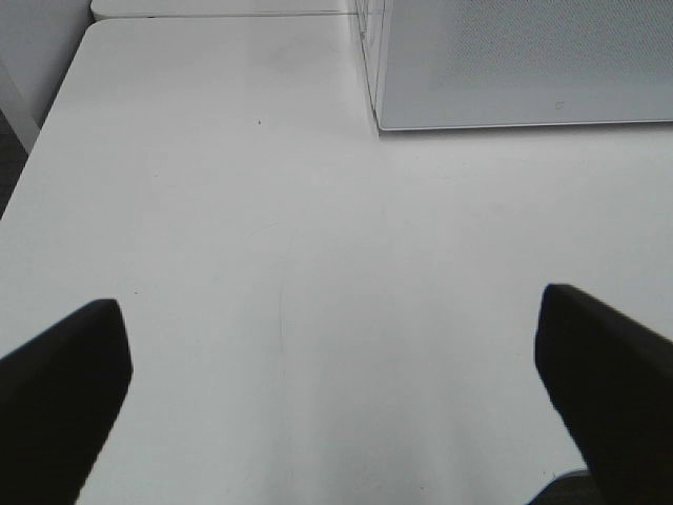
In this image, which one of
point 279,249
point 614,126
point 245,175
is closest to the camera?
point 279,249

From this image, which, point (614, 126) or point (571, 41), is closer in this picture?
point (571, 41)

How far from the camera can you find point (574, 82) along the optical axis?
49.7 centimetres

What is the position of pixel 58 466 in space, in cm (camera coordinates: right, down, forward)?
(-4.8, 4.1, 9.2)

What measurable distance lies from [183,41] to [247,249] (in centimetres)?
34.9

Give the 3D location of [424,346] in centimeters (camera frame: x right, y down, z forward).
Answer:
(6.7, 8.8, 38.9)

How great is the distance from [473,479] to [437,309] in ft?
0.403

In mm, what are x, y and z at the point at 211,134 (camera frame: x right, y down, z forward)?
(-128, -99, 542)

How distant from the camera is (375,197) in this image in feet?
1.598

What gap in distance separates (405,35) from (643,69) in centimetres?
23.4

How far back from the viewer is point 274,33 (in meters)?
0.670

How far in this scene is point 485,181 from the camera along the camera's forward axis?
50.1 cm

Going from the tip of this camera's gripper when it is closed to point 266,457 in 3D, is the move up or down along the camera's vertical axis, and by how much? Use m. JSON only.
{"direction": "down", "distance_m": 0.115}

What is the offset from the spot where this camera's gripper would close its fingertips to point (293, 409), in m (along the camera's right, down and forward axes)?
(-0.028, 0.092, 0.236)

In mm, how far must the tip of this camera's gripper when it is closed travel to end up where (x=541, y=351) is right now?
49

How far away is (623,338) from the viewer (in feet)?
0.308

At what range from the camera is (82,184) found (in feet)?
1.619

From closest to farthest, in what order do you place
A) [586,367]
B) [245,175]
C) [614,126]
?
[586,367] < [245,175] < [614,126]

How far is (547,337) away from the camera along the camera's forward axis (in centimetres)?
12.0

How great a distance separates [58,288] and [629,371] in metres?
0.425

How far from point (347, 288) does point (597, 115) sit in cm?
32.3

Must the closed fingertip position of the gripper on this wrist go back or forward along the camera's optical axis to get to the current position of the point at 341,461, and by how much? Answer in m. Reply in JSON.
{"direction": "forward", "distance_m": 0.216}

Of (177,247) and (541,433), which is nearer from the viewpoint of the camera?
(541,433)

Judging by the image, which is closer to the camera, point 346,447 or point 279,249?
point 346,447

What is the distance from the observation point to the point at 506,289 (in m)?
0.422

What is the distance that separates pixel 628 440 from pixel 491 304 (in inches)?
12.96

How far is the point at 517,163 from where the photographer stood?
516mm
